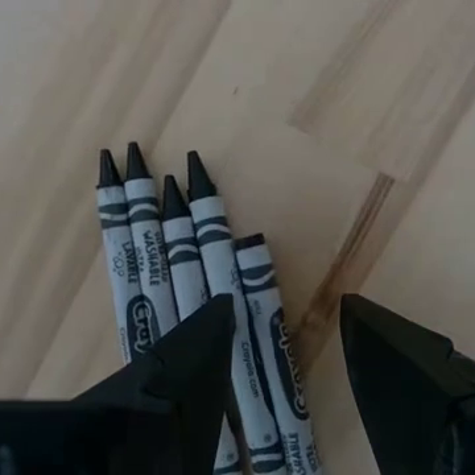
If the grey-white crayon at (128, 301) were moved to the opposite side of the gripper, would it then be to the right of the gripper from the camera's view?
Yes.
Exchanging the grey-white crayon at (128, 301) with the grey Crayola crayon at (205, 199), does the grey-white crayon at (128, 301) travel toward the image's left or right side?
Right.
